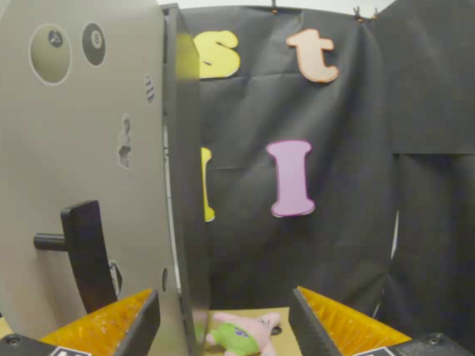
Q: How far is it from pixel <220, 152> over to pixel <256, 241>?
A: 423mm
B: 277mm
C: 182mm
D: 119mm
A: A: 423mm
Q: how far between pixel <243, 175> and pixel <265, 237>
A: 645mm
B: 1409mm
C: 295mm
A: C: 295mm
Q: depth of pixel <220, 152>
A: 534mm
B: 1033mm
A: B: 1033mm
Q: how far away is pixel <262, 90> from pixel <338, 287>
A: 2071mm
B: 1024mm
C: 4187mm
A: B: 1024mm
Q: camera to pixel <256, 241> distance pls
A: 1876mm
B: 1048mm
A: B: 1048mm
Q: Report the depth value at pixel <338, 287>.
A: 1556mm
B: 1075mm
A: B: 1075mm
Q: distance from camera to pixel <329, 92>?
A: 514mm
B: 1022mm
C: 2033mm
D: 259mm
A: B: 1022mm
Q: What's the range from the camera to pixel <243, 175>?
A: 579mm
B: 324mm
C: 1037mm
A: C: 1037mm
